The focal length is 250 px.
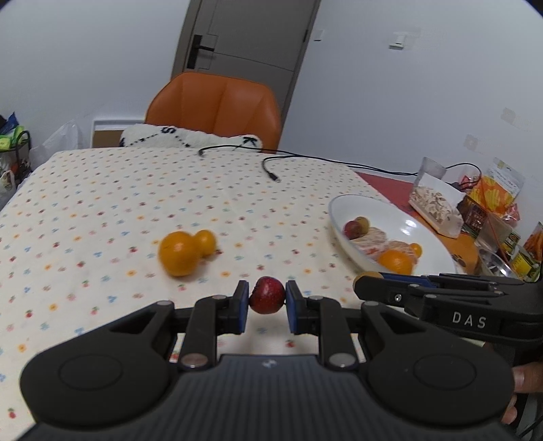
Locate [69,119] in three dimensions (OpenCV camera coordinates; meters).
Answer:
(-1.285, -0.692, 1.130)

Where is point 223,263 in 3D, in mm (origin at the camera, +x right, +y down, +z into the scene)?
(-45, 36, 243)

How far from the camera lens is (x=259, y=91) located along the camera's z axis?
0.818m

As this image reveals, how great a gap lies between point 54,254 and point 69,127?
55.29 inches

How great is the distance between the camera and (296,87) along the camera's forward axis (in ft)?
5.403

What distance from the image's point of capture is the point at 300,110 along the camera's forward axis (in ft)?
5.333

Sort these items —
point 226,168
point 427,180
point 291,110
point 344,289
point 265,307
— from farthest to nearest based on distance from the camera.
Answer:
point 291,110, point 427,180, point 226,168, point 344,289, point 265,307

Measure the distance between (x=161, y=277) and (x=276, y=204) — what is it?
21.1cm

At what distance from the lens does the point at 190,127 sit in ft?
2.696

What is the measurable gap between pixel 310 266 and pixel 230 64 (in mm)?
1609

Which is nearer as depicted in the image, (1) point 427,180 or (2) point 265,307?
(2) point 265,307

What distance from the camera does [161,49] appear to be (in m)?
1.166

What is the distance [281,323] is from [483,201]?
0.830 metres

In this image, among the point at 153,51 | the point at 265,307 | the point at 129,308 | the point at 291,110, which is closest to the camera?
the point at 265,307

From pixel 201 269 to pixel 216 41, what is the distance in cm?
162.1

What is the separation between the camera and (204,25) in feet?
3.809

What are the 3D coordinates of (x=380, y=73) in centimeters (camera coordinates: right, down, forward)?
(55.8, -76.8, 100.4)

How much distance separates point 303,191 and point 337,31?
1453 millimetres

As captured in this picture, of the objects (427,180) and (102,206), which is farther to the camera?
(427,180)

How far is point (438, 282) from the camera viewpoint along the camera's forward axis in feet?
0.562

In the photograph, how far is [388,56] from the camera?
0.939 meters

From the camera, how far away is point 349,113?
1235mm
